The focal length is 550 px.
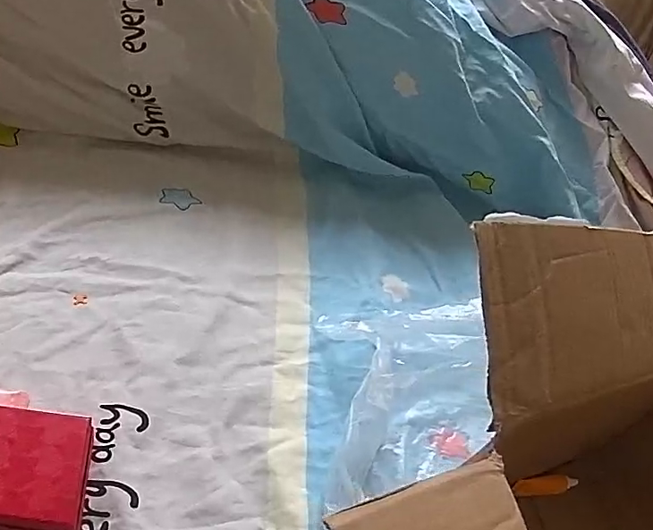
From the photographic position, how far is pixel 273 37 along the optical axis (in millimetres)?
461

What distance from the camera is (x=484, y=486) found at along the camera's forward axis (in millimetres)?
186

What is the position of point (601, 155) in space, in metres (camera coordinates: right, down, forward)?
(0.321, -0.144, 0.574)

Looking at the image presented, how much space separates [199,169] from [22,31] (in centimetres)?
21.1

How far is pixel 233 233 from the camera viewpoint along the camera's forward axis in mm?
464

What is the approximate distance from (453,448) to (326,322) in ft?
0.449

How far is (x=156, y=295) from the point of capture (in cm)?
39.5

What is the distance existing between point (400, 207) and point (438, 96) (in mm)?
120

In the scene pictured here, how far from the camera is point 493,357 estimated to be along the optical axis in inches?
8.35

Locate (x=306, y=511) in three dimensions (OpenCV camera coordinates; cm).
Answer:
(-0.8, 15.1, 31.6)

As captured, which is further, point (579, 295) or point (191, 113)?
point (191, 113)

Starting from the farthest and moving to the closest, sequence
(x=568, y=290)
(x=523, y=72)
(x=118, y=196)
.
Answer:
(x=523, y=72) → (x=118, y=196) → (x=568, y=290)

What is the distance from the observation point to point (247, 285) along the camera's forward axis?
429 millimetres

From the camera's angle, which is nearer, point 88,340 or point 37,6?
point 88,340

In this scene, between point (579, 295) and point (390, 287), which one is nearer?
point (579, 295)

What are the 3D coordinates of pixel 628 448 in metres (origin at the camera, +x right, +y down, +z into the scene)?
(0.253, 0.122, 0.382)

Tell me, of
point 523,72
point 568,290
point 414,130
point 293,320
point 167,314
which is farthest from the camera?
point 523,72

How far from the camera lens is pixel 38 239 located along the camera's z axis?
0.396 metres

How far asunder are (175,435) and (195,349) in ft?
0.224

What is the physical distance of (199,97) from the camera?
47.6 centimetres

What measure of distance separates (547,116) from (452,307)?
0.279 meters

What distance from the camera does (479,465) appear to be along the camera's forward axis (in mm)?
194

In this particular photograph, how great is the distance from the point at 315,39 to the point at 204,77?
104 millimetres
